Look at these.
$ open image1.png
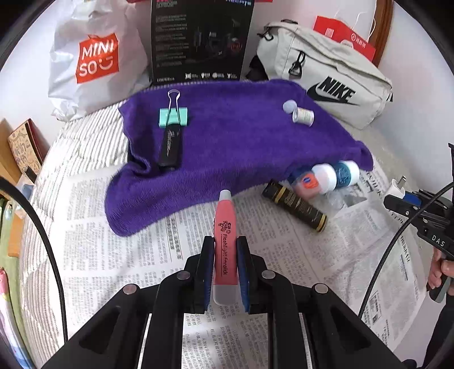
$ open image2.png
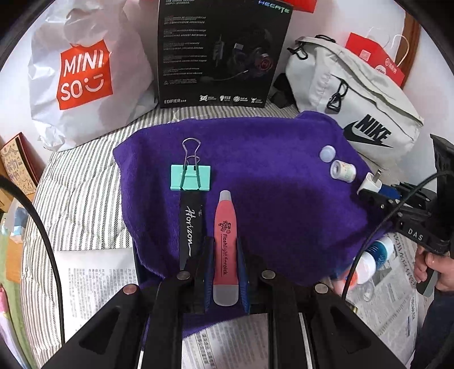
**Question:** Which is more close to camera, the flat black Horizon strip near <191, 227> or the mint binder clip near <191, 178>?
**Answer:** flat black Horizon strip

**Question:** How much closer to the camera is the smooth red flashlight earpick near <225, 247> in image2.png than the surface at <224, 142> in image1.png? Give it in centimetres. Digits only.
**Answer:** 10.6

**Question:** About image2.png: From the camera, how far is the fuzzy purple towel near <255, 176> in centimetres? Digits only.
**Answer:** 20.4

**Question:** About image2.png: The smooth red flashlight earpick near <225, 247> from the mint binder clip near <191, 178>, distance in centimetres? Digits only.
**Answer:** 9.0

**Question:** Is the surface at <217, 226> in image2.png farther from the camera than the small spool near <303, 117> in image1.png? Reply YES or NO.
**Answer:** NO

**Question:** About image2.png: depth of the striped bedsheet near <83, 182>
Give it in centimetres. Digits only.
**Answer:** 17.6

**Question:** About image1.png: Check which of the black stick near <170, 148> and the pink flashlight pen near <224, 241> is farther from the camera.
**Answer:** black stick

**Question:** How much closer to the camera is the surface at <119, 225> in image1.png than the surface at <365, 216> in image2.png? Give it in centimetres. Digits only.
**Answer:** 5.3

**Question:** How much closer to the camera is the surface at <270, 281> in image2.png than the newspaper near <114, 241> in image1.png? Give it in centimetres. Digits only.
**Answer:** 6.8

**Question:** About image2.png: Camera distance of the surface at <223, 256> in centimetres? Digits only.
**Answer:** 10.9

